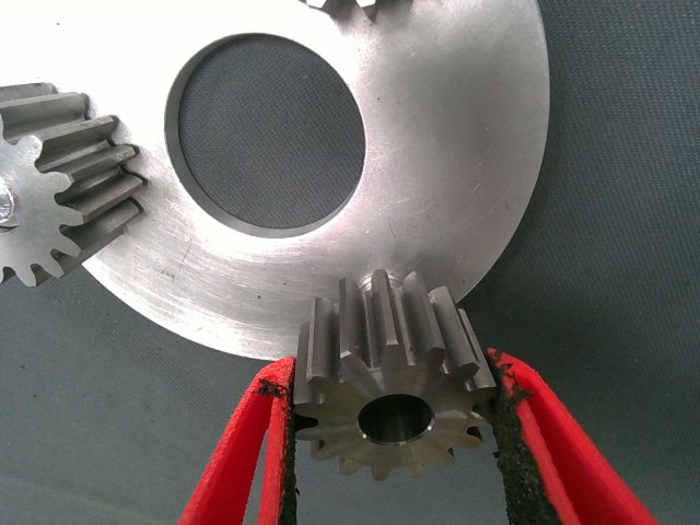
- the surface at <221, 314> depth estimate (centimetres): 12.8
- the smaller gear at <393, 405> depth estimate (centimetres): 9.1
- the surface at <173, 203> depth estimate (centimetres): 11.2
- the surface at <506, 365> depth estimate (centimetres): 8.2
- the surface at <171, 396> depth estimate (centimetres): 15.7
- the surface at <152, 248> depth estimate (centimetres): 11.9
